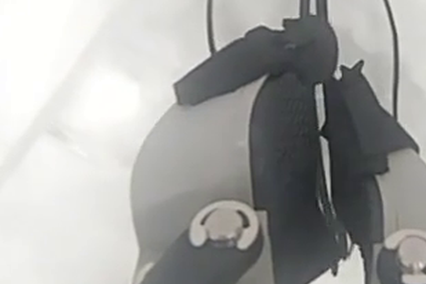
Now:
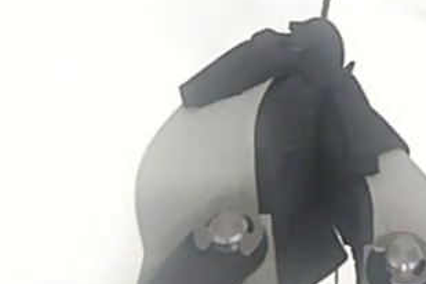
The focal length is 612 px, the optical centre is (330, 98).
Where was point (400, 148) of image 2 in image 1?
moved
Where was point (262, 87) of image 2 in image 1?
moved
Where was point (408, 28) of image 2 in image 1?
hidden
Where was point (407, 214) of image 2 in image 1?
moved
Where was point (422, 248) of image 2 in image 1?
moved
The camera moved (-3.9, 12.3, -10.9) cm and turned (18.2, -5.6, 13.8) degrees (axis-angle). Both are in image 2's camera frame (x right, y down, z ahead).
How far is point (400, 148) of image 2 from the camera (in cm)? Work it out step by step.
Match in image 1: it moved, so can't triangulate
Depth by eye ≈ 11.5 cm
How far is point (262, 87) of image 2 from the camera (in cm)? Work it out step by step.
Match in image 1: it moved, so can't triangulate
Depth by eye ≈ 11.6 cm
